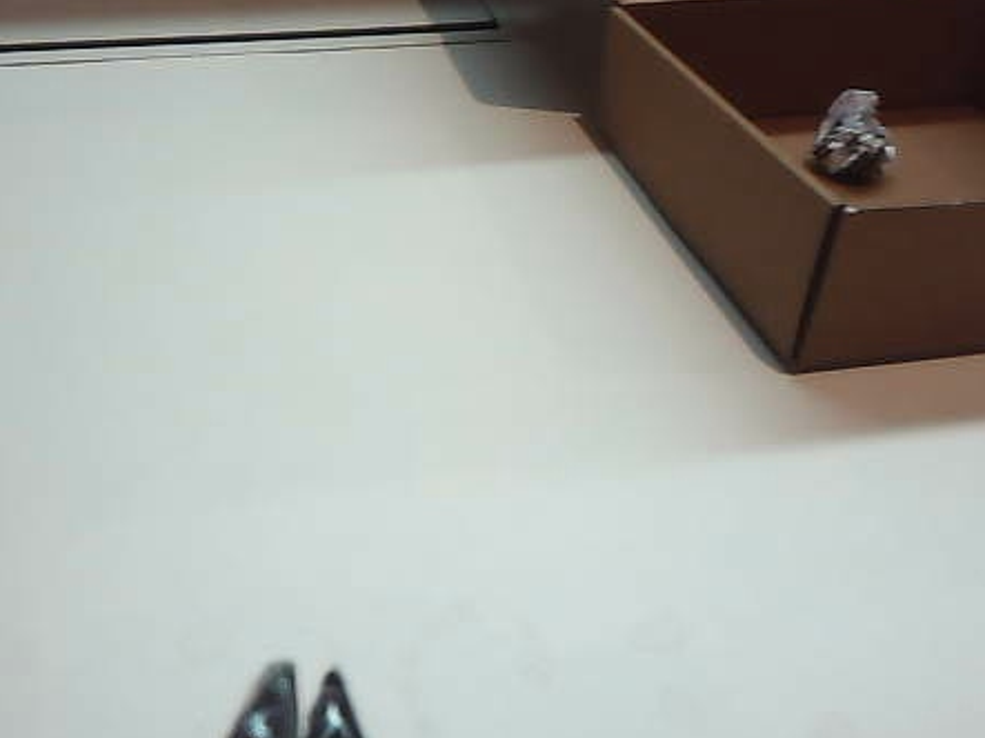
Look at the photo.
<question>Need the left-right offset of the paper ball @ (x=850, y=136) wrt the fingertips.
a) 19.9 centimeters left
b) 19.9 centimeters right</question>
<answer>b</answer>
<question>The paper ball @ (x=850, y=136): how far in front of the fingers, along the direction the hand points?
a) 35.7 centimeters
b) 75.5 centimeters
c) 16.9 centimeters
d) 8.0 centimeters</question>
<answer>a</answer>
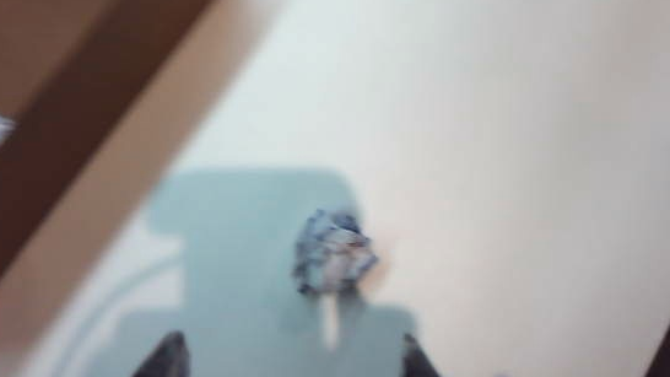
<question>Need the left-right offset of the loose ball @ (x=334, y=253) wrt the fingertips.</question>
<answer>0.4 centimeters right</answer>
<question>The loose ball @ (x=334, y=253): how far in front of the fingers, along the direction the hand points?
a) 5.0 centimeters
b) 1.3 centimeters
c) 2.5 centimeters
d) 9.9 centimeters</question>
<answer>d</answer>
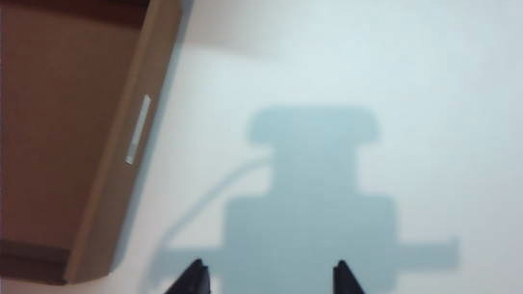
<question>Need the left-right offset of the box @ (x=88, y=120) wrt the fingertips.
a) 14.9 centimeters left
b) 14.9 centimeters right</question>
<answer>a</answer>
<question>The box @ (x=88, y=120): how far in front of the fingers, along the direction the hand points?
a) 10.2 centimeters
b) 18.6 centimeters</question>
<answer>b</answer>
